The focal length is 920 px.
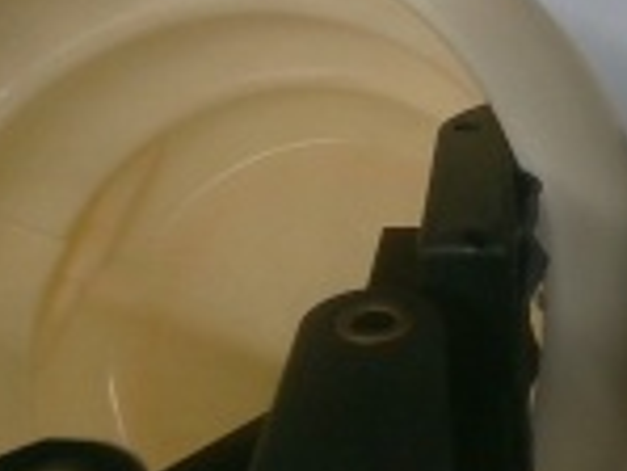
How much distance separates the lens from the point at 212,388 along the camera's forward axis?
0.175m

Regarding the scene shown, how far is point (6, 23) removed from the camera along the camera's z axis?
0.348 ft

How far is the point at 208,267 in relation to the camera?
0.174m

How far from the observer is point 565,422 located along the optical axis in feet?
0.268

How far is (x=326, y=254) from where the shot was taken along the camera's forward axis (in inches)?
6.66

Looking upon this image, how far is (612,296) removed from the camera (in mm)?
82

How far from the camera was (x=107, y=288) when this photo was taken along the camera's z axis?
17.4 centimetres
